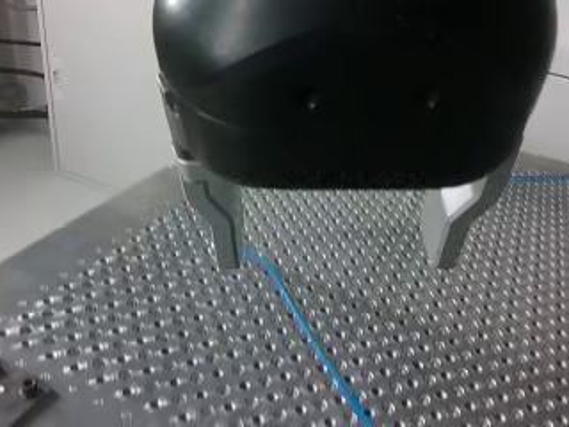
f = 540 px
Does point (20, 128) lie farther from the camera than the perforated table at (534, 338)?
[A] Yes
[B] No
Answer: [A] Yes
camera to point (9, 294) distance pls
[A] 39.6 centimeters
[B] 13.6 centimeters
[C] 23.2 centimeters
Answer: [A] 39.6 centimeters
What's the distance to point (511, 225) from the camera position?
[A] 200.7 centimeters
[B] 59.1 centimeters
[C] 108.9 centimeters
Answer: [B] 59.1 centimeters
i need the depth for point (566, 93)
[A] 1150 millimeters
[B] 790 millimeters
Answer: [A] 1150 millimeters
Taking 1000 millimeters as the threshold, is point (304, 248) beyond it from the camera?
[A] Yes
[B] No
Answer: [B] No
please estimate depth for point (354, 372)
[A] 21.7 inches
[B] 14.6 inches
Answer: [B] 14.6 inches
